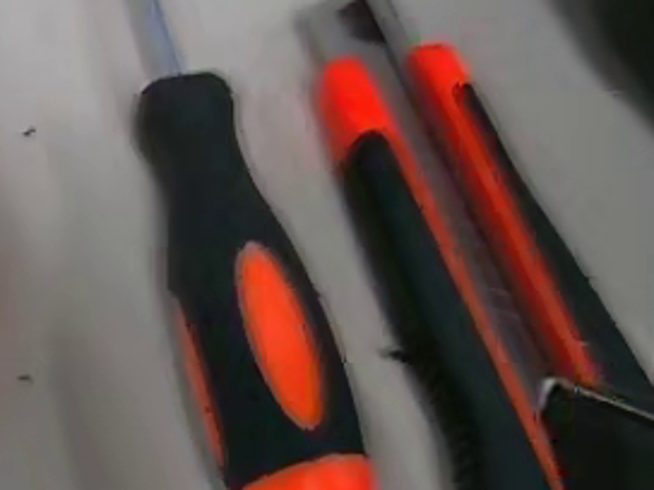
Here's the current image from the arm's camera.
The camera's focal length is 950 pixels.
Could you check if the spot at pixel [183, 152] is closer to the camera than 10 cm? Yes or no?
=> No.
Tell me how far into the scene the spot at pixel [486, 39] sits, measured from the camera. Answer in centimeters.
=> 20.9 cm.
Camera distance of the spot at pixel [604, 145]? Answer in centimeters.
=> 20.4 cm.
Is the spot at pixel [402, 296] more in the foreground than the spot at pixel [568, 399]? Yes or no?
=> No.
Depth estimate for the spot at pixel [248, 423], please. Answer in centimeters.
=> 14.4 cm.
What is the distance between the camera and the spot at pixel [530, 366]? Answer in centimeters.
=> 16.5 cm.
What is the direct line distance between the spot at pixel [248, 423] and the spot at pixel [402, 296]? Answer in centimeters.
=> 4.2 cm.
